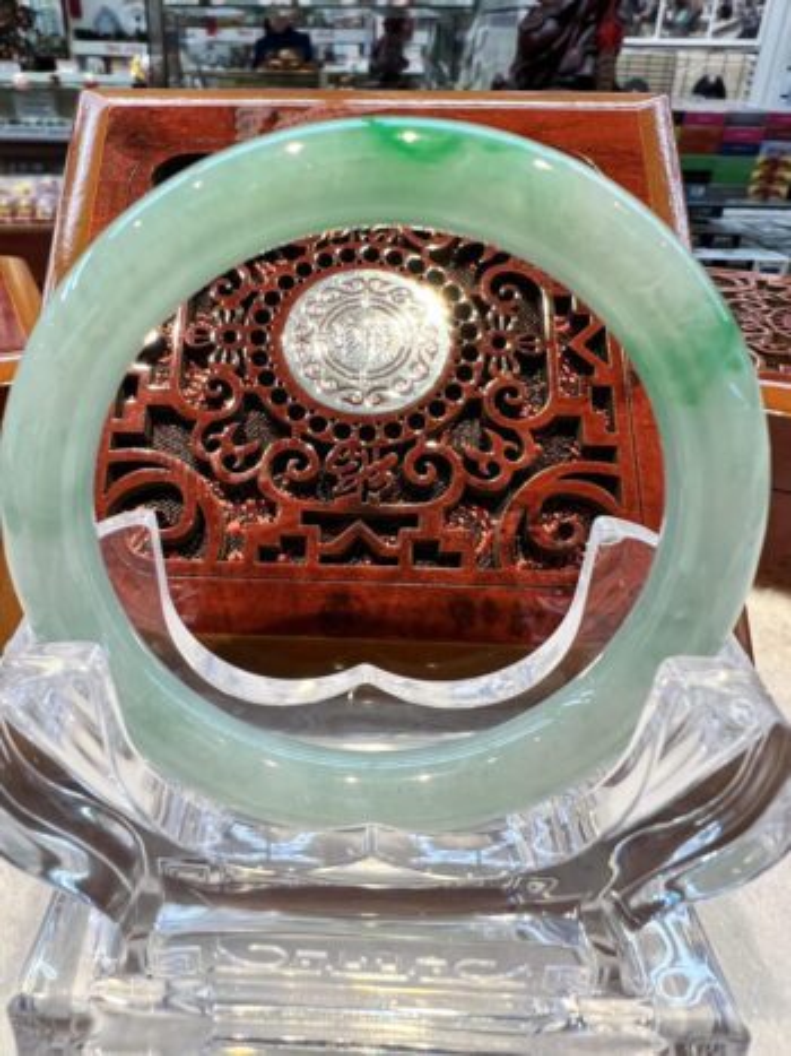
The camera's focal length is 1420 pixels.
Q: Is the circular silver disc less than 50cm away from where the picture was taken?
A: Yes
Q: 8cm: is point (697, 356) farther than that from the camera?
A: Yes
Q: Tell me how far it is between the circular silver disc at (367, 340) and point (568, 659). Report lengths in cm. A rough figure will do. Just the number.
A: 6
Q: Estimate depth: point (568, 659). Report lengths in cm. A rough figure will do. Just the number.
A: 19
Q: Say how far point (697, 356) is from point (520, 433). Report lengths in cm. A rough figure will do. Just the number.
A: 6
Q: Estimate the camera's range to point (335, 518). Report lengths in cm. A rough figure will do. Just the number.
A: 21
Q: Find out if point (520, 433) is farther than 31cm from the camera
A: No
